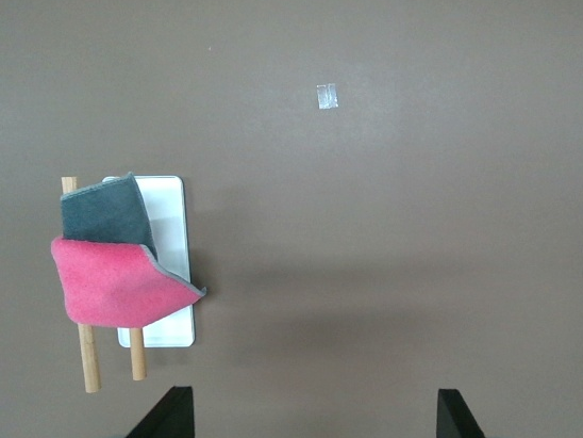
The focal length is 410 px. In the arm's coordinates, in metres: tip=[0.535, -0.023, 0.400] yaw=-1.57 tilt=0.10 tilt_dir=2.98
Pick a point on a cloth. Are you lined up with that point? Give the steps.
Cloth: at (111, 277)
Spot straight below the gripper: (340, 230)
Error right in the picture: about -0.240 m
Error up in the picture: about -0.023 m
Picture right, in the arm's axes = (cos(yaw), sin(yaw)) = (cos(-1.57), sin(-1.57)) = (0.001, -1.000)
Picture up, in the arm's axes = (-sin(yaw), cos(yaw)) = (1.000, 0.001)
Move = error right * picture right + error up * picture up = -0.240 * (0.001, -1.000) + (-0.023) * (1.000, 0.001) = (-0.023, 0.240) m
Goal = tip + move = (0.535, -0.023) + (-0.023, 0.240) = (0.512, 0.217) m
Distance to move = sqrt((-0.023)^2 + 0.240^2) = 0.241 m
Lined up (within 0.02 m)? 0.241 >= 0.02, so no
